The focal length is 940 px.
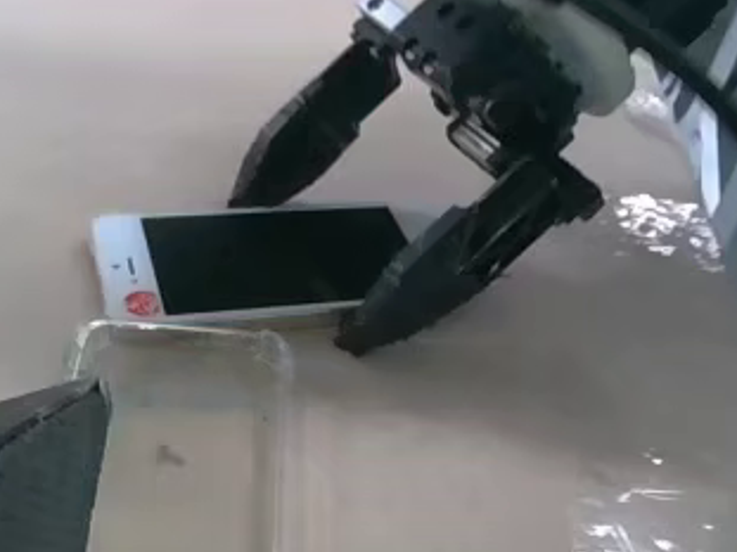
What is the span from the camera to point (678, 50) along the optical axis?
9.84 inches

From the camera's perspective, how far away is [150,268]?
0.914 feet

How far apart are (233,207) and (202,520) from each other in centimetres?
12.8

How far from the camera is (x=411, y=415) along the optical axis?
0.251m

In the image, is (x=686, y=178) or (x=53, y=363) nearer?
(x=53, y=363)

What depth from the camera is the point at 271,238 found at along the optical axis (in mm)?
300

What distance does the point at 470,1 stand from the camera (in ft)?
0.857

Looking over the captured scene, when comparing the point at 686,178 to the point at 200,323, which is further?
the point at 686,178

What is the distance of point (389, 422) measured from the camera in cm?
24.8

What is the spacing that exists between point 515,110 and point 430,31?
0.035 meters

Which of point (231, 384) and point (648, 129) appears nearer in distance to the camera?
point (231, 384)

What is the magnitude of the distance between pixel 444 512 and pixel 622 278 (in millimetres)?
130

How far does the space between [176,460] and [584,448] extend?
109 mm

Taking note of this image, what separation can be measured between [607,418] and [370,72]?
0.437ft

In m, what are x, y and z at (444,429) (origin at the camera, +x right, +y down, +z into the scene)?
(0.020, 0.042, 0.249)

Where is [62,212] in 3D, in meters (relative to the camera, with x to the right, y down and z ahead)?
(-0.095, -0.020, 0.291)

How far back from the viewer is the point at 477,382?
266 mm

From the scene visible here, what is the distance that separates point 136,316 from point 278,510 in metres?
0.076

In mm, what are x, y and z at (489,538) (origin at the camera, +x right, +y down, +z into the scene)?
(29, 64, 222)

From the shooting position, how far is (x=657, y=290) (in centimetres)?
32.0

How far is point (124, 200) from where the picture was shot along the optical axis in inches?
11.93
